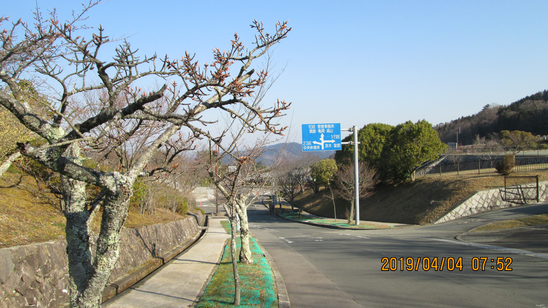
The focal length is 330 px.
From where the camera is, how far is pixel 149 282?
798 cm

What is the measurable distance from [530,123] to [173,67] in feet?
204

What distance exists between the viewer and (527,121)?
169 ft

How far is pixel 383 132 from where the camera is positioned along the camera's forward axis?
119 ft

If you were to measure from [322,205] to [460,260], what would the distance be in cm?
3359

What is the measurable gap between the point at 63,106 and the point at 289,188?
3907 centimetres

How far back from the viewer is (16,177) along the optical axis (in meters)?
10.3

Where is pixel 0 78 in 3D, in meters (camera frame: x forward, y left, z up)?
(3.84, 3.17, 0.88)

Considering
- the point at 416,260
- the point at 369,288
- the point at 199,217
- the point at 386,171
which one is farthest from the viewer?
the point at 386,171

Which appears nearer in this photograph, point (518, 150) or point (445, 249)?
point (445, 249)

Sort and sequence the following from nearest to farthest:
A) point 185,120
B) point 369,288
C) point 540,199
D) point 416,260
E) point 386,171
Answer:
1. point 185,120
2. point 369,288
3. point 416,260
4. point 540,199
5. point 386,171

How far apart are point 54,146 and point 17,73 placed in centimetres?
309

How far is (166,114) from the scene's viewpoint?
374 centimetres

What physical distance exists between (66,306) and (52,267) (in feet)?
2.44

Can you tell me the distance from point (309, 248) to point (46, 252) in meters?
10.4

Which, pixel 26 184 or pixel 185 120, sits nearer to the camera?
pixel 185 120

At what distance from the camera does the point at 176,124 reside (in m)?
3.97

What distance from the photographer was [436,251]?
10594mm

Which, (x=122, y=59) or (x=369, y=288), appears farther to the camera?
(x=369, y=288)

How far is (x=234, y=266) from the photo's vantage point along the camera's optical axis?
20.5ft

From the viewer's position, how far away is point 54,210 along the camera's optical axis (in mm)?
9172

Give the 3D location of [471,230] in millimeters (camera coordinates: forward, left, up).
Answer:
(15539, -9257, -3604)

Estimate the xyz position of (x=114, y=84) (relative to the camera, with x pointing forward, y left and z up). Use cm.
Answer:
(418, 201, 87)
